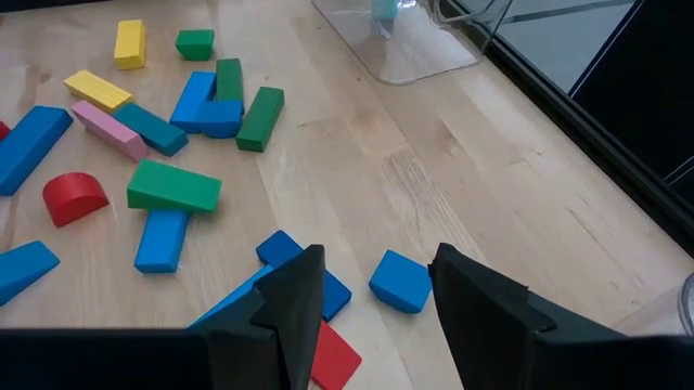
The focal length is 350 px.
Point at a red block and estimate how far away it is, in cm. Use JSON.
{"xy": [73, 193], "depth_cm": 26.0}
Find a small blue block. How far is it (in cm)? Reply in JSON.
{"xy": [401, 282], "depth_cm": 23.5}
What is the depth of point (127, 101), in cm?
33.3
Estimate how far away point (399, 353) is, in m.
0.227
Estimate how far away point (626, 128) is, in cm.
127.9
